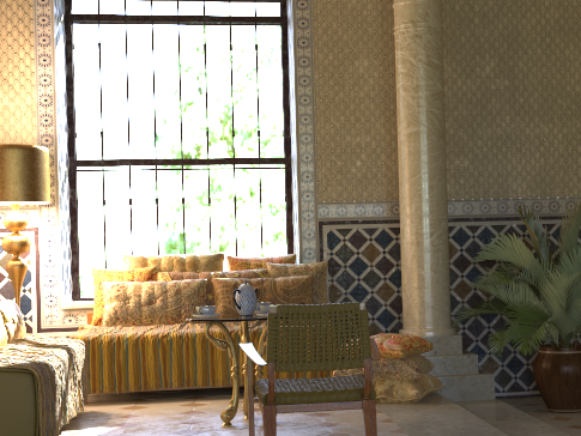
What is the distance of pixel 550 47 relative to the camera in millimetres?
13418

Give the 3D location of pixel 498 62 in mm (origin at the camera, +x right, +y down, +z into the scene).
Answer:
(2651, -1980, 13370)

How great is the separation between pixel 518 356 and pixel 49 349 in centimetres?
608

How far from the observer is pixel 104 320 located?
40.0ft

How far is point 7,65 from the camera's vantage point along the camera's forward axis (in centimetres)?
1296

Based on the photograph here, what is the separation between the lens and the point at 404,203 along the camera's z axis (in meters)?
12.4

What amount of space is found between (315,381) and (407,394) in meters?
3.49

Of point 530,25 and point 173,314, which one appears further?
point 530,25

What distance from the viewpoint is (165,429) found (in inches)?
378

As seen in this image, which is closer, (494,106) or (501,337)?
(501,337)

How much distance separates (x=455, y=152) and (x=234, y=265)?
311 cm

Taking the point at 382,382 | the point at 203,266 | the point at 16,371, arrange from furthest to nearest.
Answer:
the point at 203,266
the point at 382,382
the point at 16,371

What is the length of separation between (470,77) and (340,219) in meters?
2.45

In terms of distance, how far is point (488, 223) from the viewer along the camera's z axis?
43.6 feet

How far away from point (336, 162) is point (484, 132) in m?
1.94

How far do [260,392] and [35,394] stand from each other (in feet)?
7.20

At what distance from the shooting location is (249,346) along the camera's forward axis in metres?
7.32

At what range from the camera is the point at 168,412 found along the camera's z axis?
10.7 metres

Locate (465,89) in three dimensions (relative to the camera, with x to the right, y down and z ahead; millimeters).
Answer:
(2212, -1634, 13328)

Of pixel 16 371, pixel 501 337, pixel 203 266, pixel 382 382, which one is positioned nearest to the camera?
pixel 16 371

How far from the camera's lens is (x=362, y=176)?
13194 millimetres

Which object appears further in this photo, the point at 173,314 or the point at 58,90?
the point at 58,90

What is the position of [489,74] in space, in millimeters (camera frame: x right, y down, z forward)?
(2523, -1823, 13345)
